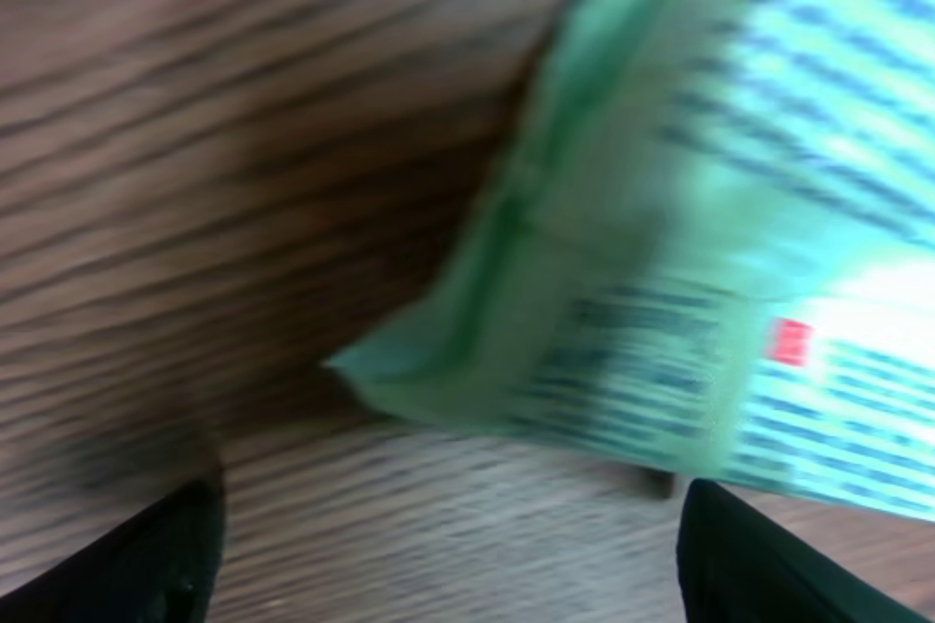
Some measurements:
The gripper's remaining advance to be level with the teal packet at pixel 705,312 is 0.3 in.
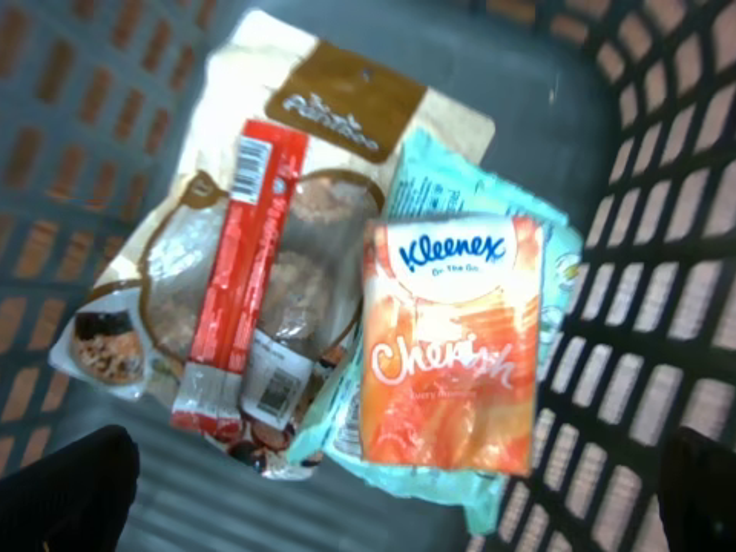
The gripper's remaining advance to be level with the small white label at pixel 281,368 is 5.2 in.
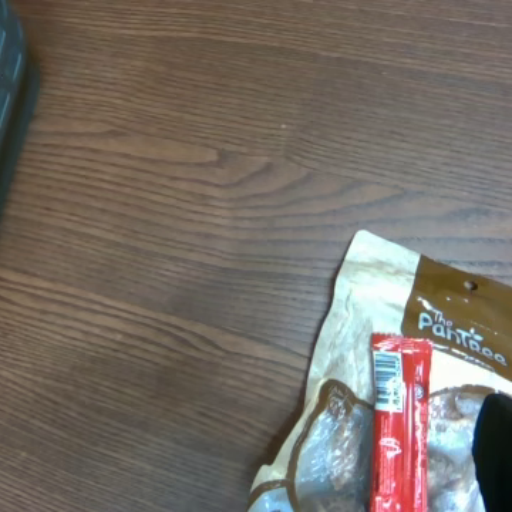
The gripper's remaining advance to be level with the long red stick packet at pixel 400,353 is 5.6 in.
